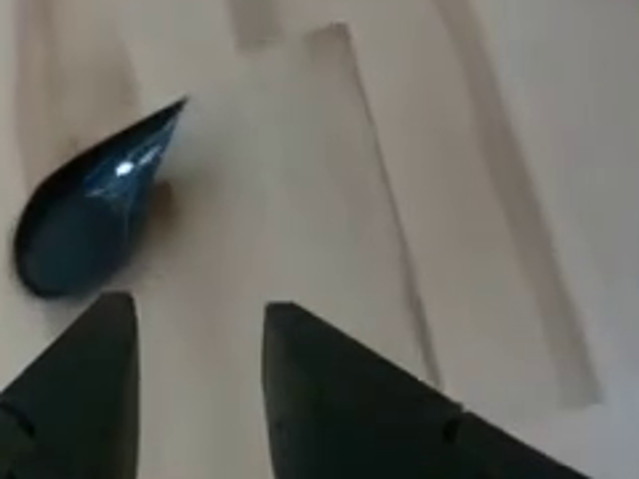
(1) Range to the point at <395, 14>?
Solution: Approximately 33.4 centimetres.
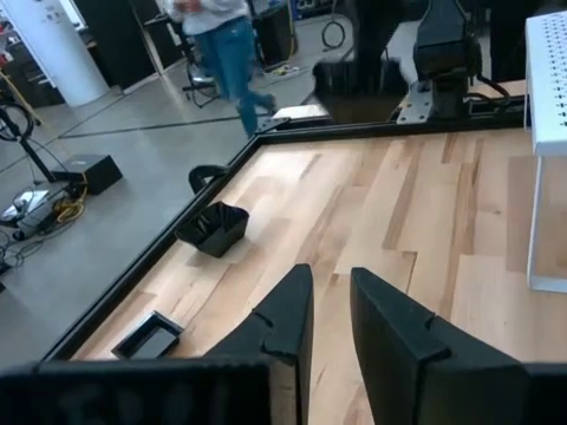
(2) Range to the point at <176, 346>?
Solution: Approximately 42.2 centimetres.
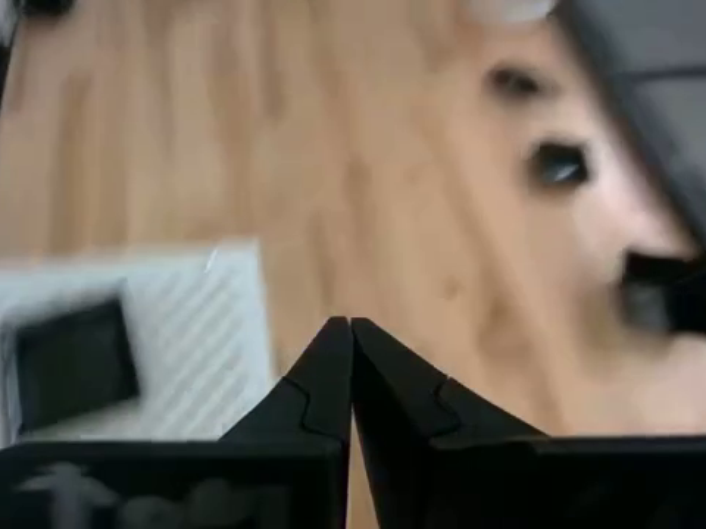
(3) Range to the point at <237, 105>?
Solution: Approximately 55.0 centimetres.
